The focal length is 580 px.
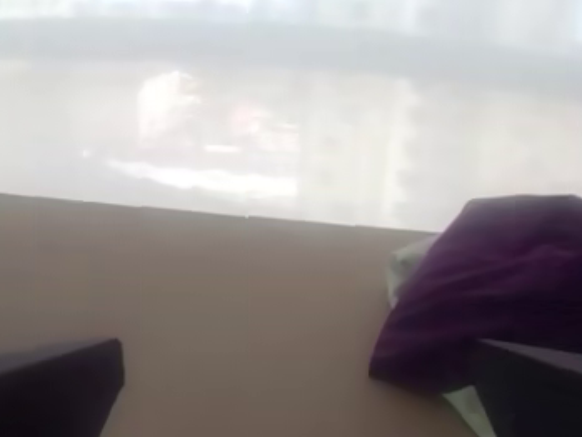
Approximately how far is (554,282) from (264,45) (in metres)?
0.54

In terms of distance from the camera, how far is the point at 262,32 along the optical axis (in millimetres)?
717

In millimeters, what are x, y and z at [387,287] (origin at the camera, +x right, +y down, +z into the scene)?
(75, 54, 440)

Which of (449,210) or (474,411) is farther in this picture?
(449,210)

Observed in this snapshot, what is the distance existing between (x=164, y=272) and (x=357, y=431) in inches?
8.57

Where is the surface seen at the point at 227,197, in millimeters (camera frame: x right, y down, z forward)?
(-89, -29, 806)

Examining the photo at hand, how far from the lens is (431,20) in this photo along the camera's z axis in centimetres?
68.1

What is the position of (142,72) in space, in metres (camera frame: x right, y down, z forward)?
(-0.205, -0.200, 0.754)

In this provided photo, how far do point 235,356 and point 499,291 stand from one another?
6.38 inches

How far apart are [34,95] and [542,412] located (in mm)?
843

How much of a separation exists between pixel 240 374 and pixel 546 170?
0.57 metres

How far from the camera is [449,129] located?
729 millimetres

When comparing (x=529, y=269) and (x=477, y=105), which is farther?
(x=477, y=105)

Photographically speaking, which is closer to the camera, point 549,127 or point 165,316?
point 165,316

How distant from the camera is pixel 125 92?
766 millimetres

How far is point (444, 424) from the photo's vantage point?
0.29 meters

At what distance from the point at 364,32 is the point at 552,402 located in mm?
678

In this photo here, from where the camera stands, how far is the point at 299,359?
13.64 inches

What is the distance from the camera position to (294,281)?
0.44m

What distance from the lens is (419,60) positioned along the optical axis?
0.70 metres

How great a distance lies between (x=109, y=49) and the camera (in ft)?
2.44

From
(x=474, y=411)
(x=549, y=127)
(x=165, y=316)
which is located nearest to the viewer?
(x=474, y=411)

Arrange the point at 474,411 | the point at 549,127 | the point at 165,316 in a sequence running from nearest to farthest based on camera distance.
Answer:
the point at 474,411
the point at 165,316
the point at 549,127
